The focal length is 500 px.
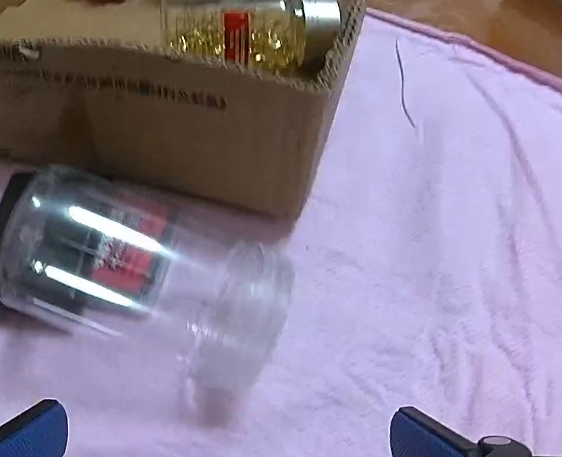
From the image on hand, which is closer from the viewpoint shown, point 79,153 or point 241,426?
point 241,426

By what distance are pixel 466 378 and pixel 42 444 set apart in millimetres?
166

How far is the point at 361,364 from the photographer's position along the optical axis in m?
0.195

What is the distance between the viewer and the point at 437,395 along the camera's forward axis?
0.191m

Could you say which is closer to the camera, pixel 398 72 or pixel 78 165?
pixel 78 165

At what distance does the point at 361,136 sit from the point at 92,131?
0.145m

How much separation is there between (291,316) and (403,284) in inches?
2.15

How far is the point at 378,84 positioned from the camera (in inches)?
12.40

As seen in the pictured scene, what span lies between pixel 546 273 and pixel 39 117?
0.852ft

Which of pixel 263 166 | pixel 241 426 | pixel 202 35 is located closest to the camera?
pixel 241 426

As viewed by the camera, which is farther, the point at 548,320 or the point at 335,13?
the point at 335,13

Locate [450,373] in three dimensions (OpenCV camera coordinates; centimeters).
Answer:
(7.2, 5.9, 19.7)

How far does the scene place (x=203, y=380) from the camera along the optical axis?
0.583 feet

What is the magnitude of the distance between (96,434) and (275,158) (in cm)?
12.7

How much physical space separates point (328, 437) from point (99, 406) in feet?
0.286

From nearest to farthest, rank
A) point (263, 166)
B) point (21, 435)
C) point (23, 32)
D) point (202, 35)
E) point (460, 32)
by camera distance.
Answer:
point (21, 435) < point (263, 166) < point (202, 35) < point (23, 32) < point (460, 32)

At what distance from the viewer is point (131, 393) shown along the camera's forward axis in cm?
17.7

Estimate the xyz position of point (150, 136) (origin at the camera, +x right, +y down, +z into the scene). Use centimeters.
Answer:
(-5.4, -4.0, 20.7)

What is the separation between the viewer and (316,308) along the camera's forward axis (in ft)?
0.688

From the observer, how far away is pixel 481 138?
29.4 cm

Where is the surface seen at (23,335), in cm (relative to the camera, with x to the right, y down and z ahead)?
(-10.5, 4.2, 18.4)

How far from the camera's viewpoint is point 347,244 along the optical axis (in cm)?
23.2

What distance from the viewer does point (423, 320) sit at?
0.211m
